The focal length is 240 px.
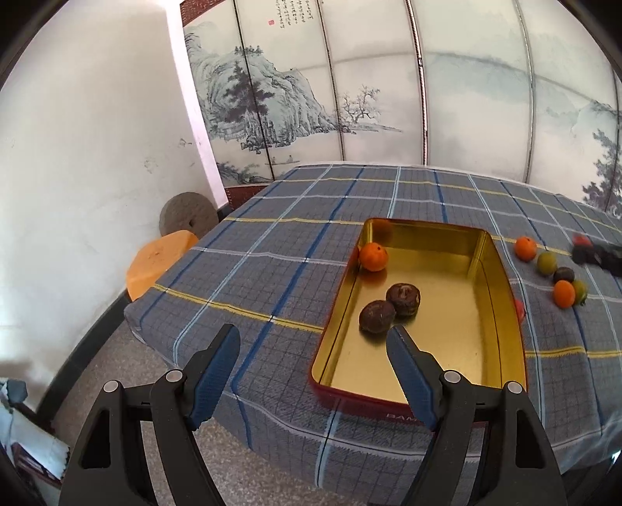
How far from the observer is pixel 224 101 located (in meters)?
1.20

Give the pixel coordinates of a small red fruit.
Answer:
(519, 309)

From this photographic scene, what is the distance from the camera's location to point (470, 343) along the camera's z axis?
0.19 m

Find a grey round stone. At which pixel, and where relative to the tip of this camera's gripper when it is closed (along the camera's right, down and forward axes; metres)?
(188, 214), offset (-0.837, -0.369, 1.324)

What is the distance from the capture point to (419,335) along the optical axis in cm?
21.5

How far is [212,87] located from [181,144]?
459 millimetres

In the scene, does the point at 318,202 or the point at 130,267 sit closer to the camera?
the point at 318,202

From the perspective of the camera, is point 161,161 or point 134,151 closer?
point 134,151

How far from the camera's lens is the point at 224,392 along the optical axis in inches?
8.34

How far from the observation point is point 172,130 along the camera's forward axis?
4.133ft

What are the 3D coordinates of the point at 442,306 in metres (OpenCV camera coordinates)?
(0.146, 0.047, 0.237)

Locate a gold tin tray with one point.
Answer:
(459, 366)

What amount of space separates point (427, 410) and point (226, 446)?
0.89 meters

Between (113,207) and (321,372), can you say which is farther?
(113,207)

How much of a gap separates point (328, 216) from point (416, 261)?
0.19m

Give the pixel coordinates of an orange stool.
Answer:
[155,265]

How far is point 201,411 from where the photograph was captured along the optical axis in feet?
0.21

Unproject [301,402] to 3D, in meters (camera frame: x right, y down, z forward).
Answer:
(-0.009, 0.122, 0.185)

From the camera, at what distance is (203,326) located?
10.58 inches

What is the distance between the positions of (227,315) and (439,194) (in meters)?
0.47

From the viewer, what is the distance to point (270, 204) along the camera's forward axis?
51.5cm
